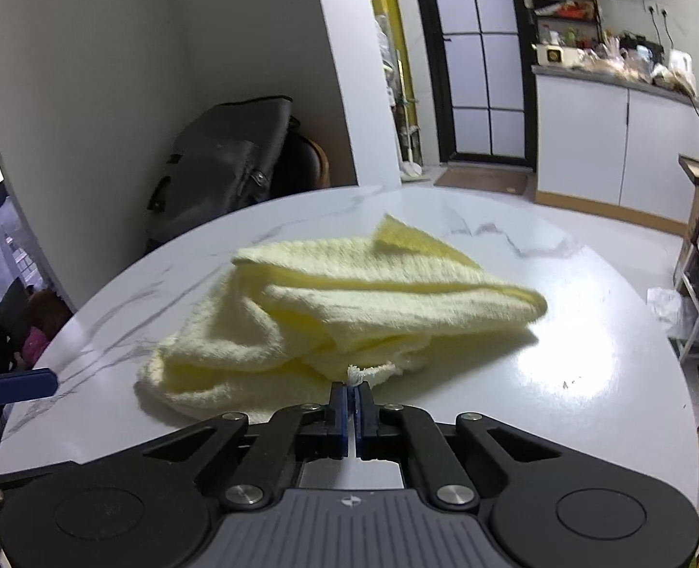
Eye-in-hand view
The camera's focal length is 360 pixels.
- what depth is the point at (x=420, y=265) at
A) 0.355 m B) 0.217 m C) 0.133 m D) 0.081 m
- B
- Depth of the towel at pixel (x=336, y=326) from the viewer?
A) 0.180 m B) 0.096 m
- A
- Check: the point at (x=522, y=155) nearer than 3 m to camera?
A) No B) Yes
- B
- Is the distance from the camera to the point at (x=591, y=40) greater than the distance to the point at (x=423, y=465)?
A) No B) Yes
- B
